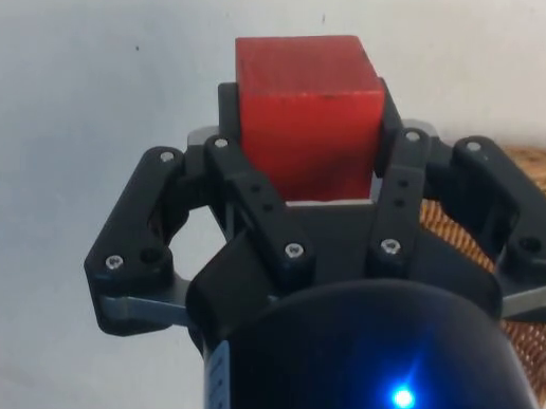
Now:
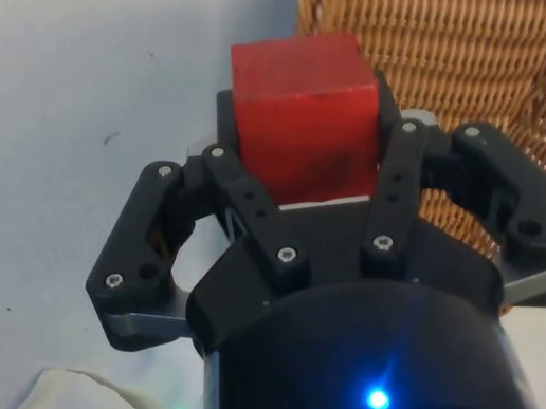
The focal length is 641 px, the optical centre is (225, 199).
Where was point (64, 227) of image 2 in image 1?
[156, 359]
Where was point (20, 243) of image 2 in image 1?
[117, 372]
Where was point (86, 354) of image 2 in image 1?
out of view
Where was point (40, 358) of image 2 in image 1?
out of view
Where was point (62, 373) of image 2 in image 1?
out of view
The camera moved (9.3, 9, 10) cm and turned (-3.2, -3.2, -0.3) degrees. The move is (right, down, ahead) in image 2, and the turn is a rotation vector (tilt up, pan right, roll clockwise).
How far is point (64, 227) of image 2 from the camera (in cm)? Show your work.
Match in image 1: (156, 359)
Lens distortion: small
Without the rotation = (156, 359) rotated by (3.2, 3.2, 0.3) degrees = (192, 321)
Disparity in x = 192 - 64 = 128 px
Pixels from centre = 192 - 225 = -33 px
Depth = (focal length * move right - pixels from centre * move ahead) / disparity = (641 * 9.3 - (-33) * 10) / 128 = (5961.3 - (-330)) / 128 = 6291.3 / 128 = 49.2 cm
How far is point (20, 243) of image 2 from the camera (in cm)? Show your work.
Match in image 1: (117, 372)
Lens distortion: small
Without the rotation = (117, 372) rotated by (3.2, 3.2, 0.3) degrees = (154, 332)
Disparity in x = 154 - 20 = 134 px
Pixels from centre = 154 - 225 = -71 px
Depth = (focal length * move right - pixels from centre * move ahead) / disparity = (641 * 9.3 - (-71) * 10) / 134 = (5961.3 - (-710)) / 134 = 6671.3 / 134 = 49.8 cm
